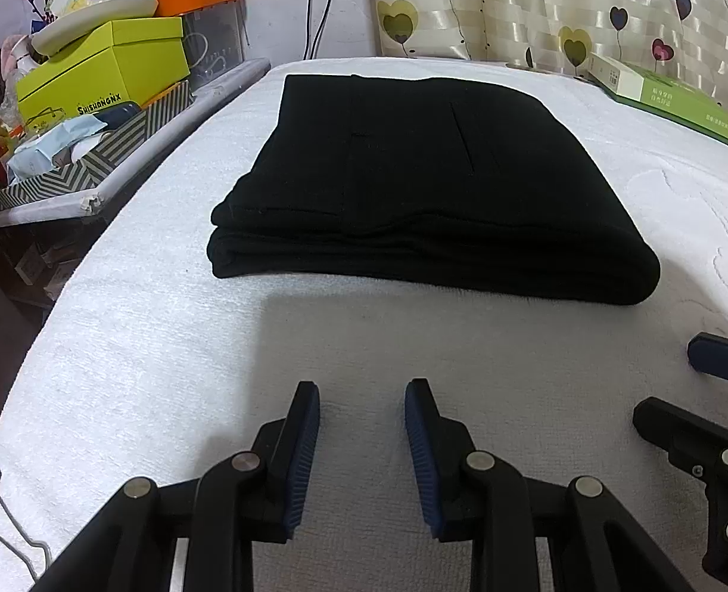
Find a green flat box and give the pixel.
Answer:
(664,96)

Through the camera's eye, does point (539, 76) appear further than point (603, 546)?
Yes

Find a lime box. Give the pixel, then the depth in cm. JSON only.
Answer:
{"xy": [104, 60], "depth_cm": 28.5}

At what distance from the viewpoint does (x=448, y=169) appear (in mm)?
166

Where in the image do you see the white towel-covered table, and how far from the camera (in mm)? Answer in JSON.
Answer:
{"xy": [140, 364], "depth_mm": 139}

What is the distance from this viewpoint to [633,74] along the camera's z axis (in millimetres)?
311

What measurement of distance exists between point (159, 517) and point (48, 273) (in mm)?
840

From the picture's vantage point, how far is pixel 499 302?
0.148 metres

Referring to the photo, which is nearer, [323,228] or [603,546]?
[603,546]

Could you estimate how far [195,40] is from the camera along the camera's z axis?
1.409ft

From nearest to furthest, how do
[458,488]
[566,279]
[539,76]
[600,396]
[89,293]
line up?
[458,488] → [600,396] → [566,279] → [89,293] → [539,76]

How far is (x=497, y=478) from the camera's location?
0.070 metres

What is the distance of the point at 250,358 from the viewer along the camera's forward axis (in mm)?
139

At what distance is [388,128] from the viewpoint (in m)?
0.198

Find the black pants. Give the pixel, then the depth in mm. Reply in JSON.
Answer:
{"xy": [420, 185], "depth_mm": 152}

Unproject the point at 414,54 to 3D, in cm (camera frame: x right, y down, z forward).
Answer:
(7.9, -36.7, 46.8)

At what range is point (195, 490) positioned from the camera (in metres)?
0.070

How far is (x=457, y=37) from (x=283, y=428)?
57.0 centimetres

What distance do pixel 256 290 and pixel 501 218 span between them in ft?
0.358

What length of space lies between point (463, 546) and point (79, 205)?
1.332ft

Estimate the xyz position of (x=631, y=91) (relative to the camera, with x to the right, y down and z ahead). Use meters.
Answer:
(0.348, -0.264, 0.324)
